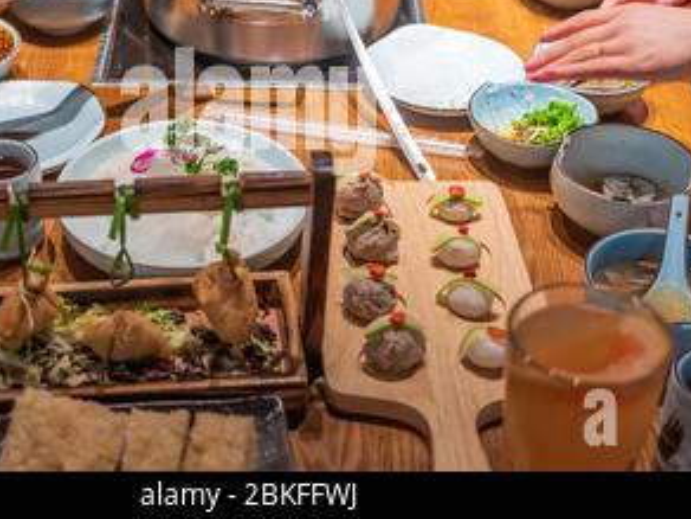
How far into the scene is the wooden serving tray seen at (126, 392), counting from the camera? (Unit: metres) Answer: roughly 1.384 m
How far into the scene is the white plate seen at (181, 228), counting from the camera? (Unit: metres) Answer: roughly 1.575 m
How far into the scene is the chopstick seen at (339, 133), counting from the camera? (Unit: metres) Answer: roughly 1.735 m
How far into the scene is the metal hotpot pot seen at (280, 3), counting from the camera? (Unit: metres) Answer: roughly 1.753 m
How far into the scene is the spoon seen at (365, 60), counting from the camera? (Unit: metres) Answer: roughly 1.775 m
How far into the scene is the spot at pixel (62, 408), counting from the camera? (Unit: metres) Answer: roughly 1.336 m
